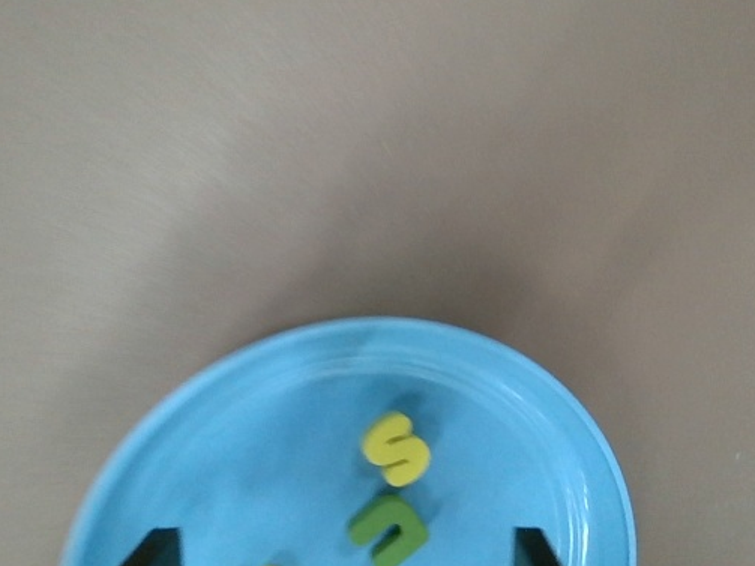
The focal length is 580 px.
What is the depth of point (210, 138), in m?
0.195
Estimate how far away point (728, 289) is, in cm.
24.2
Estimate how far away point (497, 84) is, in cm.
21.3
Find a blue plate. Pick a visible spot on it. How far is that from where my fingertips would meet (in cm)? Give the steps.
Where the fingertips would meet: pixel (349, 541), depth ≈ 16.4 cm
Blue plate: pixel (246, 461), depth ≈ 20.1 cm
Ahead = object depth − fingertip depth = 20.1 − 16.4 = 3.7 cm
Right of the fingertips ≈ -3.8 cm
Down from the fingertips ≈ -1.4 cm
Total distance = √(ahead² + right² + down²) = √(3.7² + (-3.8)² + (-1.4)²) = 5.5 cm
